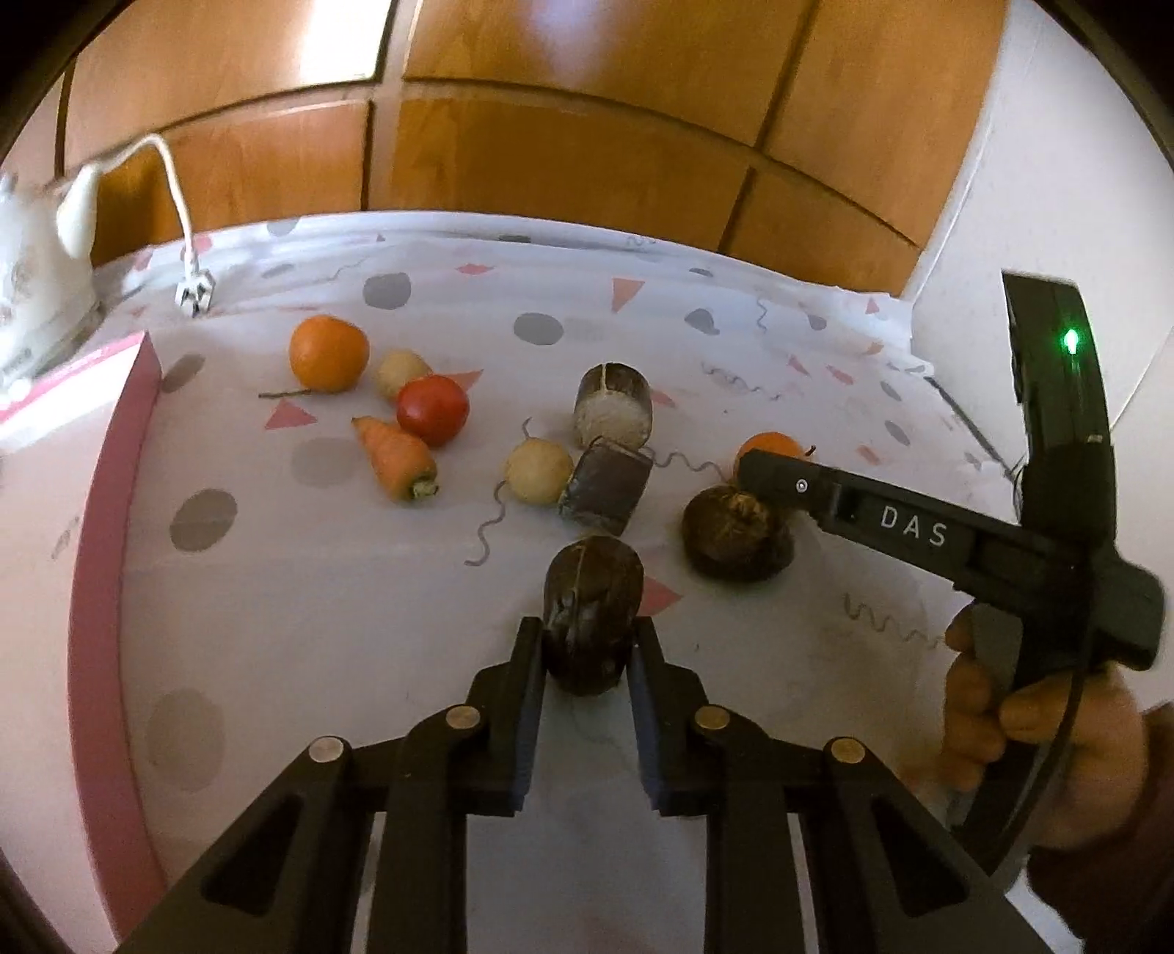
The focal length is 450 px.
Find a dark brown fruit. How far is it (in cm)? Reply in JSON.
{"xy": [591, 613], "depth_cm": 10.1}
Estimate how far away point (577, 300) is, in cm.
28.2
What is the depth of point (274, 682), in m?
0.10
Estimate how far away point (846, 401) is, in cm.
31.7
